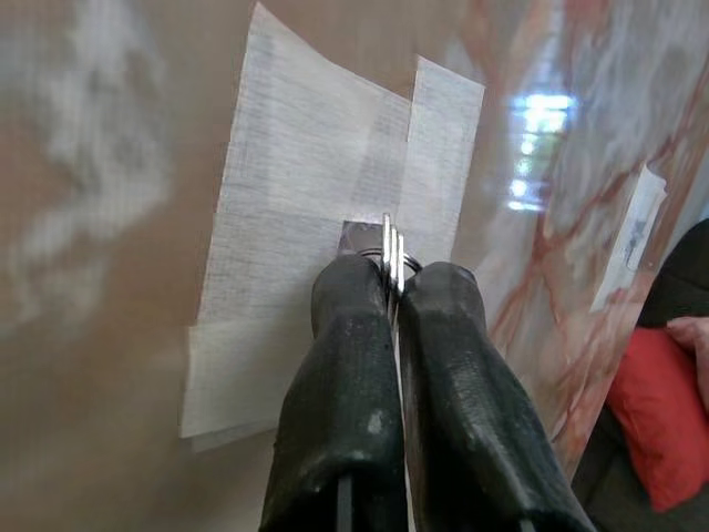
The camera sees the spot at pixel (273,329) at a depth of 12 cm.
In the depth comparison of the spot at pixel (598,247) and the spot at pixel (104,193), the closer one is the spot at pixel (104,193).
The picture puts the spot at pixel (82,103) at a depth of 8 cm.
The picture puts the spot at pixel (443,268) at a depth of 9 cm.
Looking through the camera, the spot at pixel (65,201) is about 8 cm away.
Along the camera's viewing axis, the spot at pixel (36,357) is 9 cm out.
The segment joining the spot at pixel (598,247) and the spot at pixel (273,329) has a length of 27 cm.
